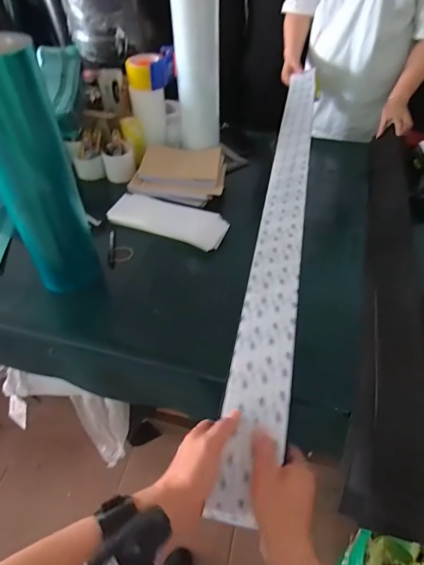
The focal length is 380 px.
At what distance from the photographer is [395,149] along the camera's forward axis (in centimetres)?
103.9

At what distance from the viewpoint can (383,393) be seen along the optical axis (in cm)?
63.8

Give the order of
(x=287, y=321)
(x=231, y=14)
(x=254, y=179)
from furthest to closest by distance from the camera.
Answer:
(x=231, y=14) → (x=254, y=179) → (x=287, y=321)

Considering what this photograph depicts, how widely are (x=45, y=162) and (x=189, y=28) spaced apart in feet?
1.658

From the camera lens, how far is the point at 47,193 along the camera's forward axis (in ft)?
2.221

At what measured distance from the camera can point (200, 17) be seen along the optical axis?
2.837 feet

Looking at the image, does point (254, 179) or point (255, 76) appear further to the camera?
point (255, 76)

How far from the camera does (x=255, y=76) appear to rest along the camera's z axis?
4.977ft

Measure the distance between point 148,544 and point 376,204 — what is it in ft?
2.881

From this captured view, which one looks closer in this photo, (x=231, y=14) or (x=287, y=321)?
(x=287, y=321)

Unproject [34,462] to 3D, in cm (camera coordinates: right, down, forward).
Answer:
(-62.4, 63.3, 133.1)

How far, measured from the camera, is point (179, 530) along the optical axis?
1.119m

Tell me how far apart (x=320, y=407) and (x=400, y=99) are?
94.5 centimetres

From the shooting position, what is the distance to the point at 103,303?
0.794 m

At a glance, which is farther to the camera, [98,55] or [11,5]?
[11,5]

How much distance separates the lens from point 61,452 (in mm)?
1362

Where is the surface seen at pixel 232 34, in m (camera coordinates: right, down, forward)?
(0.085, -1.010, 1.541)

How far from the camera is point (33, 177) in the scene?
0.647m

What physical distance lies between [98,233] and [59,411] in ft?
2.593

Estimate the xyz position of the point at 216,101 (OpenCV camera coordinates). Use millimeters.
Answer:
(12, -487, 1022)

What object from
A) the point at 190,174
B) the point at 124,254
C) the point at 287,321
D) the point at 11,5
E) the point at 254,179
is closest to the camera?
the point at 287,321

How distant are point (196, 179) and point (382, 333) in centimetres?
61.0

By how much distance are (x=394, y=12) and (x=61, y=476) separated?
5.901 ft
